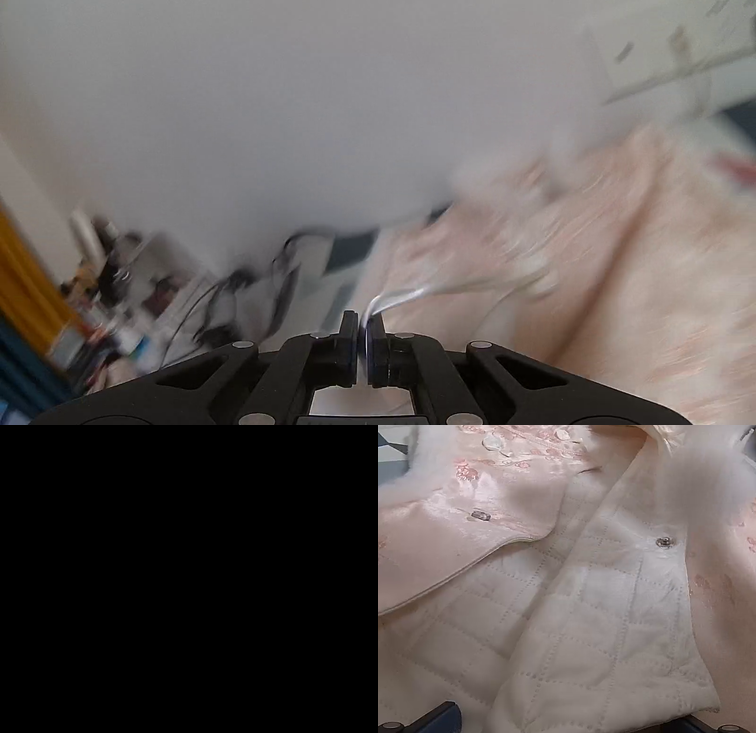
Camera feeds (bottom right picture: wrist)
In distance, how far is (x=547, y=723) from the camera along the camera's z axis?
0.116m

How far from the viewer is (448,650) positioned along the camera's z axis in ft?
0.493

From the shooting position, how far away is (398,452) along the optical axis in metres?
0.318

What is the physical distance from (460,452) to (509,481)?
61mm

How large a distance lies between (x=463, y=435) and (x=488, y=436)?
0.030m

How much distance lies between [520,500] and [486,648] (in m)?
0.129

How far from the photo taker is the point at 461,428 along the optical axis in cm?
30.4

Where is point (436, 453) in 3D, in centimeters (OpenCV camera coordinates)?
(-10.8, -11.0, 24.6)

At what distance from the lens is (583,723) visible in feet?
0.374

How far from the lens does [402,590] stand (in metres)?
0.154

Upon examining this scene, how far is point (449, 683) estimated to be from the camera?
141mm

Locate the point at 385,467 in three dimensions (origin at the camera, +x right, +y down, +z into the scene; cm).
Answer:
(-18.9, -12.6, 29.3)

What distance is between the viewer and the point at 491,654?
15.3 cm

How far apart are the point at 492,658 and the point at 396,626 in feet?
0.180

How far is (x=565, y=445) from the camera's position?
1.106 ft

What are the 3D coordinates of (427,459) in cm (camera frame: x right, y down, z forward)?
(-11.2, -10.2, 23.8)
